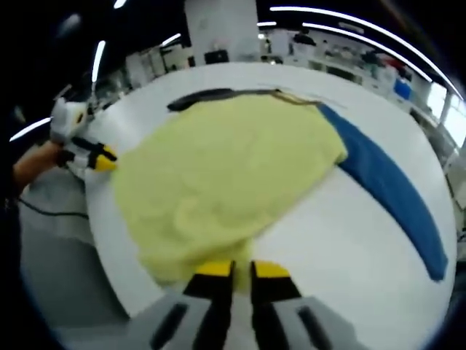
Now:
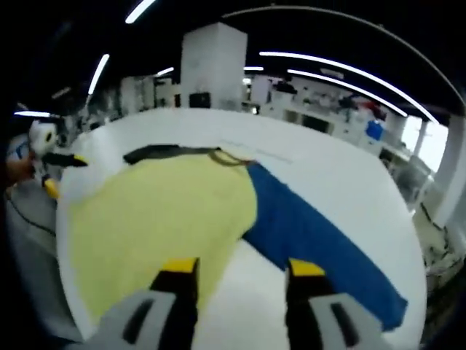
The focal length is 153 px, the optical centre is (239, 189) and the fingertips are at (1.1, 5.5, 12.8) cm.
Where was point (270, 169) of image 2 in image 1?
[337, 111]
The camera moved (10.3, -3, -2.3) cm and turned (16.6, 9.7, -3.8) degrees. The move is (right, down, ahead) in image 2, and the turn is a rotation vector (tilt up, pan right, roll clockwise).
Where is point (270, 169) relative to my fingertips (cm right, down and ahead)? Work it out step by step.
In image 1: (337, 111)
Lens distortion: too large to triangulate
Estimated depth ≈ 36.2 cm
Right of the camera ≈ 7.6 cm
Down from the camera ≈ -4.7 cm
Offset = (right, down, depth) − fingertips = (7.6, -4.7, 36.2) − (1.1, 5.5, 12.8) = (6.5, -10.2, 23.4) cm
Between the fingers? no
